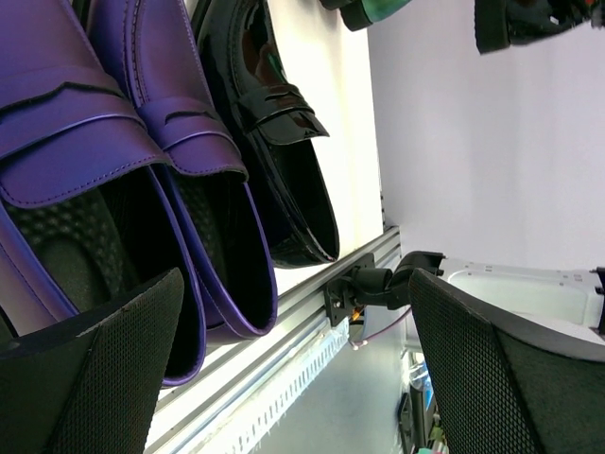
Of the point at (484, 430) and the point at (445, 273), nearest the camera position is the point at (484, 430).
Relative to the point at (112, 195), the point at (346, 150) is further back by forty-two centimetres.
Measured from the camera, the farther of the point at (213, 115) and the point at (16, 82) is the point at (213, 115).
